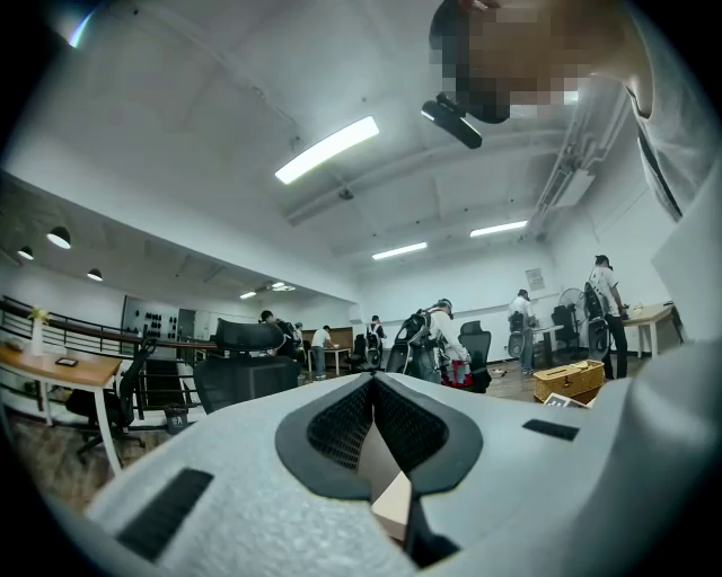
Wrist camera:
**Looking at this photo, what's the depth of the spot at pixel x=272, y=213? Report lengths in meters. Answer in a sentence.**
From the lens, the spot at pixel x=272, y=213 is about 2.844 m away.

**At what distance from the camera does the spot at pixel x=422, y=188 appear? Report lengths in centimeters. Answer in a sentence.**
From the lens, the spot at pixel x=422, y=188 is about 275.7 cm away.

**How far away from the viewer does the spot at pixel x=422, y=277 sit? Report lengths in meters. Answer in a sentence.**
The spot at pixel x=422, y=277 appears at a camera distance of 4.661 m.

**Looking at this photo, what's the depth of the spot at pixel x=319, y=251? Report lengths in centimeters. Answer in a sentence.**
The spot at pixel x=319, y=251 appears at a camera distance of 400.8 cm.

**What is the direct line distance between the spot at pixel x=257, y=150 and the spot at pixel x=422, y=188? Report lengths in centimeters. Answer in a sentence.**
The estimated distance from the spot at pixel x=422, y=188 to the spot at pixel x=257, y=150 is 276.3 cm.

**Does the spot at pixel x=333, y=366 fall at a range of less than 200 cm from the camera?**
nope

